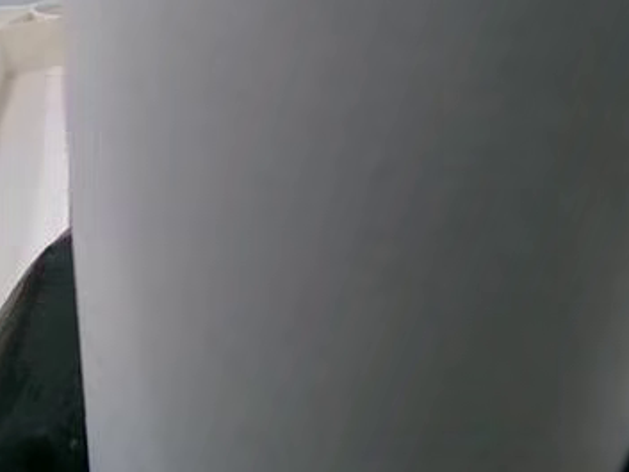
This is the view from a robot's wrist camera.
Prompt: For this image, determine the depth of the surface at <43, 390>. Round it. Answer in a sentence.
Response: Judging by eye, the surface at <43, 390> is 6cm from the camera.

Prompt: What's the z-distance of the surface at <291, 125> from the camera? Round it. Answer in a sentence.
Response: Relative to the camera, the surface at <291, 125> sits at a depth of 5cm.

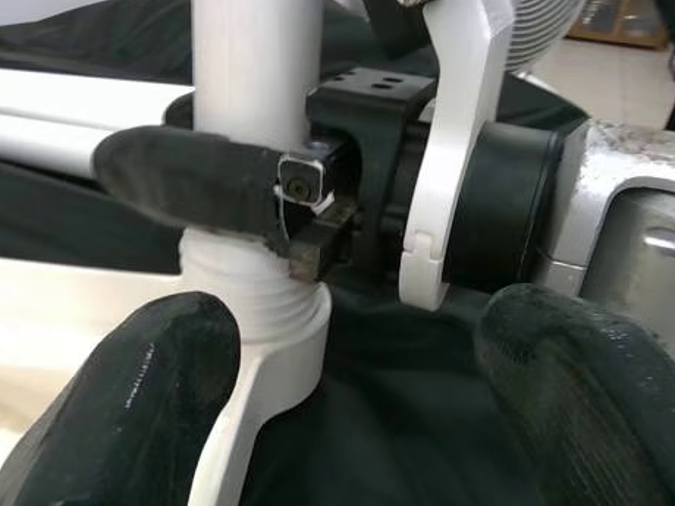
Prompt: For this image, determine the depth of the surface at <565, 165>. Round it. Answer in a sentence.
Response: Judging by eye, the surface at <565, 165> is 15cm from the camera.

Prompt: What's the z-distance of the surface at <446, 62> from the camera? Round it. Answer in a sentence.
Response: Relative to the camera, the surface at <446, 62> sits at a depth of 15cm.

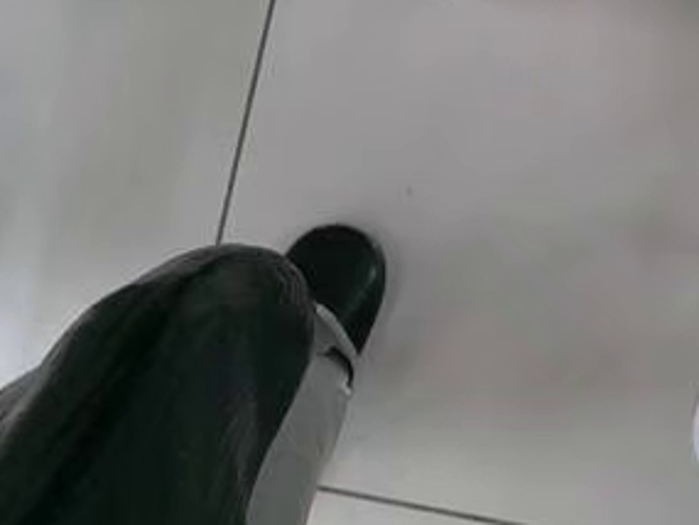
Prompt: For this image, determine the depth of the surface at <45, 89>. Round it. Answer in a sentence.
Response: Judging by eye, the surface at <45, 89> is 64cm from the camera.

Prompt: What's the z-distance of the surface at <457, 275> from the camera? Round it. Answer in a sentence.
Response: Relative to the camera, the surface at <457, 275> sits at a depth of 64cm.

